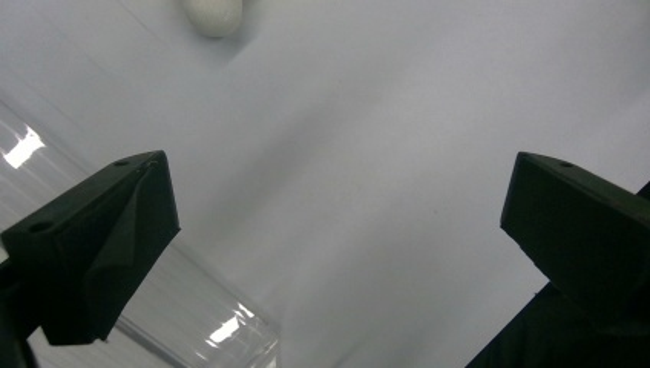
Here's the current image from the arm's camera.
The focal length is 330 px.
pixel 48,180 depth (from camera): 0.166 m
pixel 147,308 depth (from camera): 0.184 m
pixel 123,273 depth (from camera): 0.067 m
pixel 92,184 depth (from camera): 0.068 m
